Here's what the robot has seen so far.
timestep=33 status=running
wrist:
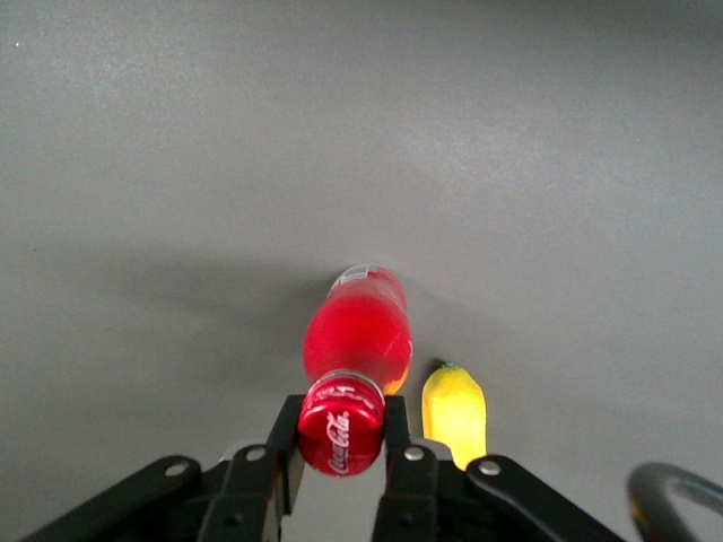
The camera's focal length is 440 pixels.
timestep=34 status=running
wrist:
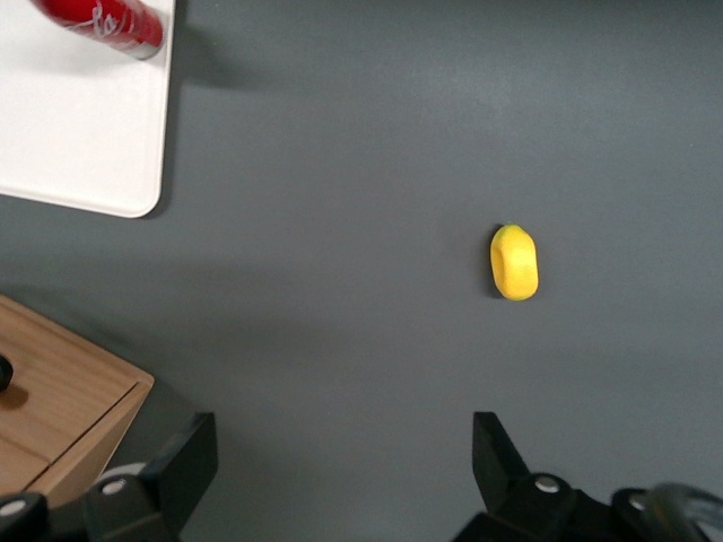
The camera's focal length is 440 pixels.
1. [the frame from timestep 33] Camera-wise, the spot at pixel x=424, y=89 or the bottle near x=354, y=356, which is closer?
bottle near x=354, y=356
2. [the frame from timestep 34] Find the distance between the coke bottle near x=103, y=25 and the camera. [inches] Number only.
13.7
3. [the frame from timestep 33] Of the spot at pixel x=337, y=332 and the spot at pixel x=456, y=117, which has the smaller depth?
spot at pixel x=337, y=332
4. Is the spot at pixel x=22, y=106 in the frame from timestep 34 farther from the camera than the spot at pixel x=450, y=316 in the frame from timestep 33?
yep
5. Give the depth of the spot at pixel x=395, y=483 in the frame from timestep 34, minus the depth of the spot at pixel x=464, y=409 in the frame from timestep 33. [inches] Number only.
12.3
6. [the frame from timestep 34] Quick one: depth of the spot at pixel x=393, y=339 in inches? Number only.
20.6
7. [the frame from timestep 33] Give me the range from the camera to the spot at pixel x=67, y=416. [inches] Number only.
12.7
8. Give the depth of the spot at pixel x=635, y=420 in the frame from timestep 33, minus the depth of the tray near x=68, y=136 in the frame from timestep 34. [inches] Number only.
-5.5
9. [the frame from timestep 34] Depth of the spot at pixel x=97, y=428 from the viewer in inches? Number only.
16.8
